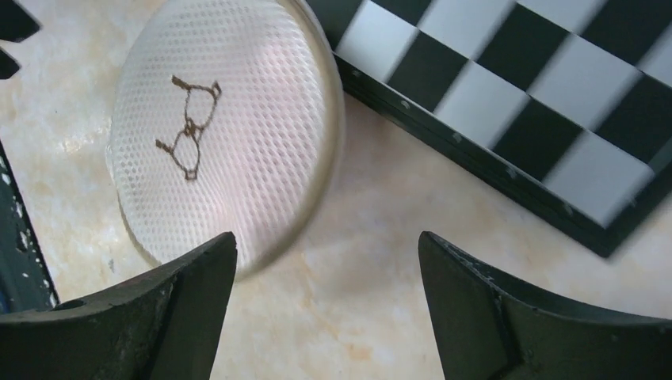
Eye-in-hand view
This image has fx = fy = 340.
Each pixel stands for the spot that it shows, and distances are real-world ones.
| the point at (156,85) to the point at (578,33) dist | 22.8 centimetres |
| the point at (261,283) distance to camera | 26.6 centimetres |
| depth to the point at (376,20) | 19.9 centimetres |
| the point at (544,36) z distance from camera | 17.7 centimetres |
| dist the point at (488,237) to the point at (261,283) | 16.8 centimetres |
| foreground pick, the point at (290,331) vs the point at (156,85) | the point at (156,85) |
